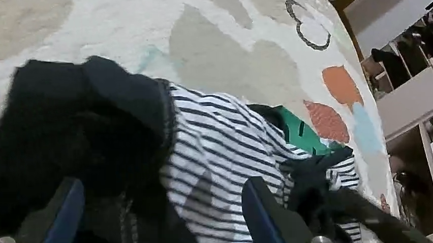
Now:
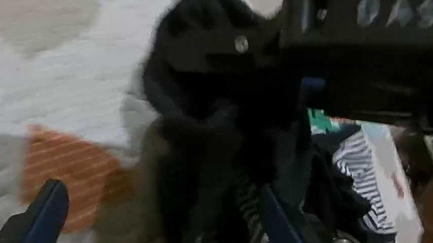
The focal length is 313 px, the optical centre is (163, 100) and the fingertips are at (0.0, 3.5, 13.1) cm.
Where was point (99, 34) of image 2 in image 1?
[63, 40]
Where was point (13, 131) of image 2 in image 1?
out of view
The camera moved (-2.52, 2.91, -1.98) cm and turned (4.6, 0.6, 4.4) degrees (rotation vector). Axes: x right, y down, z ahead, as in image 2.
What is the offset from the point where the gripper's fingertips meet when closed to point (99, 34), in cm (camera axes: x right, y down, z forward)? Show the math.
In image 1: (63, 40)
Lens distortion: too large to triangulate
Depth by eye ≈ 22.4 cm
Right of the camera = (x - centre x) × depth / focal length = (99 - 163) × 22.4 / 313 = -4.6 cm
Down from the camera = (y - centre y) × depth / focal length = (34 - 100) × 22.4 / 313 = -4.7 cm
Offset = (right, down, depth) - fingertips = (-4.6, -4.7, 22.4) - (0.0, 3.5, 13.1) = (-4.6, -8.2, 9.3) cm
Between the fingers? no
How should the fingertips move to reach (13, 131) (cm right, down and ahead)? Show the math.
In image 1: out of view, so can't triangulate
Depth by eye ≈ 14.4 cm
Right of the camera ≈ -7.6 cm
Down from the camera ≈ 1.6 cm
Offset = (right, down, depth) - fingertips = (-7.6, 1.6, 14.4) - (0.0, 3.5, 13.1) = (-7.6, -1.9, 1.3) cm
Between the fingers? no
